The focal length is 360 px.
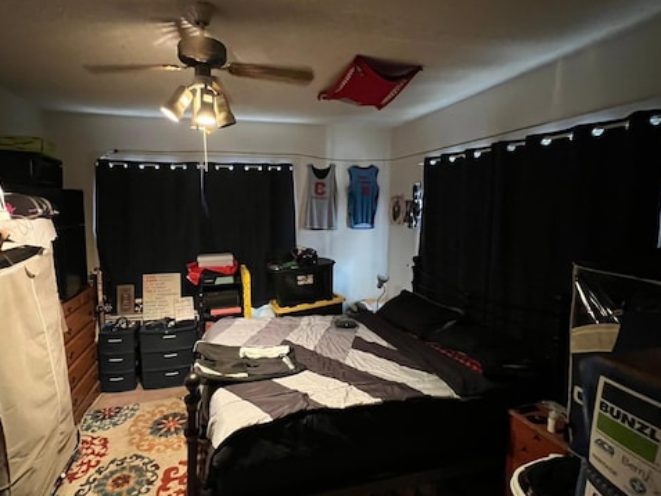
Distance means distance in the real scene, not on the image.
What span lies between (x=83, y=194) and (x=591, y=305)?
383 centimetres

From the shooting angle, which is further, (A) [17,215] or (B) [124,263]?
(B) [124,263]

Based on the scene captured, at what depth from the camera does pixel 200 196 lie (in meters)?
3.55

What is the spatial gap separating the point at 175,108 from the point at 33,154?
5.14ft

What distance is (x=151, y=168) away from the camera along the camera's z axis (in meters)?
3.36

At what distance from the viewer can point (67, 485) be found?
1985mm

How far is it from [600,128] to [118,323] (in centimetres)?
385

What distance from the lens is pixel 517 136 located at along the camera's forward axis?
2.65 metres

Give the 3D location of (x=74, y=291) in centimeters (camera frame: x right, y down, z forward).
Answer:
(-210, 36, 271)

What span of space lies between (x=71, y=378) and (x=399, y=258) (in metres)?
3.21

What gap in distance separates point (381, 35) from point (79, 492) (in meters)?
3.06

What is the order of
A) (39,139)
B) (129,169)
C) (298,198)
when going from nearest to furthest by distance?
1. (39,139)
2. (129,169)
3. (298,198)

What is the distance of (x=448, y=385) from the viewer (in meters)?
2.01

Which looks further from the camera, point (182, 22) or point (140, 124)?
point (140, 124)

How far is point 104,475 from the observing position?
210 centimetres

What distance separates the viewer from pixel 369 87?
7.88 feet

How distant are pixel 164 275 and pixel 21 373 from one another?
1970 mm

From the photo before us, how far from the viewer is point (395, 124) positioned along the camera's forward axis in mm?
4023

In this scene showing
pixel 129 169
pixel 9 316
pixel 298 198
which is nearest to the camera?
pixel 9 316

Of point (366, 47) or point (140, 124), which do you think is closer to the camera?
point (366, 47)

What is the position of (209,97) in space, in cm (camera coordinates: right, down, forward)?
(-61, -74, 173)

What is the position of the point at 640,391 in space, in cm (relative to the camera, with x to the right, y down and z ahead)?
(51, 24, 67)

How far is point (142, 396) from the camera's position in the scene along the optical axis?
304cm
